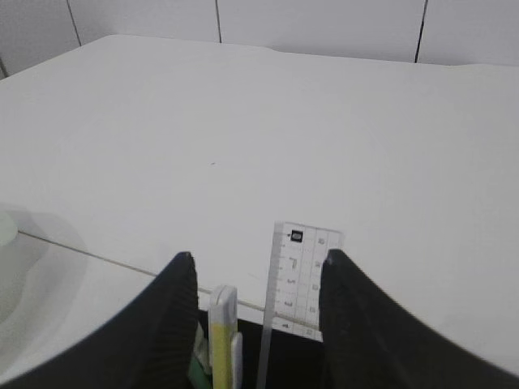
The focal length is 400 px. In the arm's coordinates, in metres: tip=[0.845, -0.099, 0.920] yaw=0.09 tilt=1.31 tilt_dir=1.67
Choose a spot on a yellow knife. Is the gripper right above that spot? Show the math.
Yellow knife: at (220, 325)
Spot straight below the gripper: (264, 384)
Offset right in the picture ≈ -0.017 m
Offset up in the picture ≈ 0.012 m
Picture right, in the arm's axes = (cos(yaw), sin(yaw)) = (cos(0.09), sin(0.09)) = (0.996, 0.090)
Picture up, in the arm's axes = (-sin(yaw), cos(yaw)) = (-0.090, 0.996)
Move = offset right × picture right + offset up × picture up = -0.017 × (0.996, 0.090) + 0.012 × (-0.090, 0.996) = (-0.018, 0.010) m
Goal = tip + move = (0.845, -0.099) + (-0.018, 0.010) = (0.827, -0.089) m
Distance to move = √((-0.018)² + 0.010²) = 0.021 m
Lined up (within 0.02 m)? 0.021 ≥ 0.02, so no
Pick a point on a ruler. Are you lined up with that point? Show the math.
Ruler: at (299, 279)
Spot straight below the gripper: (264, 384)
Offset right in the picture ≈ 0.017 m
Offset up in the picture ≈ 0.025 m
Picture right, in the arm's axes = (cos(yaw), sin(yaw)) = (cos(0.09), sin(0.09)) = (0.996, 0.090)
Picture up, in the arm's axes = (-sin(yaw), cos(yaw)) = (-0.090, 0.996)
Move = offset right × picture right + offset up × picture up = 0.017 × (0.996, 0.090) + 0.025 × (-0.090, 0.996) = (0.015, 0.026) m
Goal = tip + move = (0.845, -0.099) + (0.015, 0.026) = (0.860, -0.073) m
Distance to move = √(0.015² + 0.026²) = 0.030 m
Lined up (within 0.02 m)? 0.030 ≥ 0.02, so no
